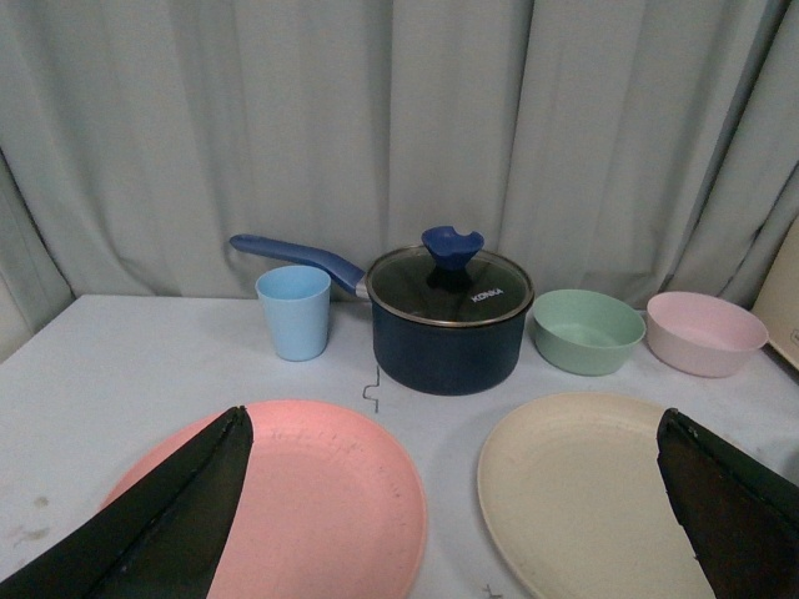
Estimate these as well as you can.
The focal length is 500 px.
The cream plate at 578,514 sits 0.329 meters from the gripper's fingertips.
Seen from the wrist camera, the pink plate at 331,517 is offset from the fingertips by 0.060 meters to the left.
To face the pink plate at 331,517 head-on, the arm should shift in its camera frame down.
The pink plate at 331,517 appears at a camera distance of 0.376 meters.
